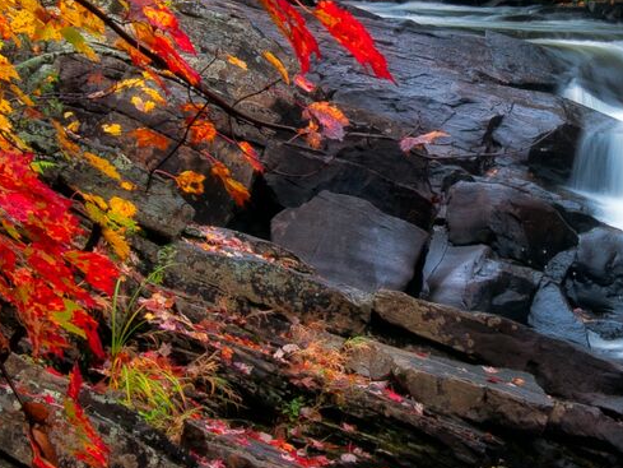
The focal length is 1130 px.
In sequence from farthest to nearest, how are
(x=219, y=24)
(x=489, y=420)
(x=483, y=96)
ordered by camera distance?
(x=483, y=96), (x=219, y=24), (x=489, y=420)

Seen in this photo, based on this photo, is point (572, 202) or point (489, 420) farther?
point (572, 202)

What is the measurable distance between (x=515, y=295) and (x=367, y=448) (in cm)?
474

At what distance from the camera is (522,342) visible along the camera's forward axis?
883 cm

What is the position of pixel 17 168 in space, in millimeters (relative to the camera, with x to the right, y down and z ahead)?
(-587, -128, 2377)

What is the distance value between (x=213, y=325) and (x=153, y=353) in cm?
81

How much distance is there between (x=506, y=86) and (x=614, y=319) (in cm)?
562

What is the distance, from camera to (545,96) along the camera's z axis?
16.0m

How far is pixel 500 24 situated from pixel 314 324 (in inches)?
620

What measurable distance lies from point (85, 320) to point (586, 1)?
974 inches

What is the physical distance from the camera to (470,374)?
790 centimetres

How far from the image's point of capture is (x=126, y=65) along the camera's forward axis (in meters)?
9.44

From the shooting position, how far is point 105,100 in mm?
10414

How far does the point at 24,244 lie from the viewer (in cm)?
242

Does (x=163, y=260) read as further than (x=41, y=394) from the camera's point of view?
Yes

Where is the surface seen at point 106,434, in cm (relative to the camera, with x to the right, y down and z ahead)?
(-83, 82, 471)

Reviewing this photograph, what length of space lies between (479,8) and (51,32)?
23864 mm

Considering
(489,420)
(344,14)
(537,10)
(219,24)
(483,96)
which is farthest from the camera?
(537,10)

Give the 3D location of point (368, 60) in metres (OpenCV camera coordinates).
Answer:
(0.09, -0.26, 1.73)

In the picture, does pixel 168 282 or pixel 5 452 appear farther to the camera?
pixel 168 282

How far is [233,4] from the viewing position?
47.4 ft

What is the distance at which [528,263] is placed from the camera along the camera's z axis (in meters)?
12.1

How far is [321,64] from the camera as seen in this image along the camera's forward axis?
1420 centimetres
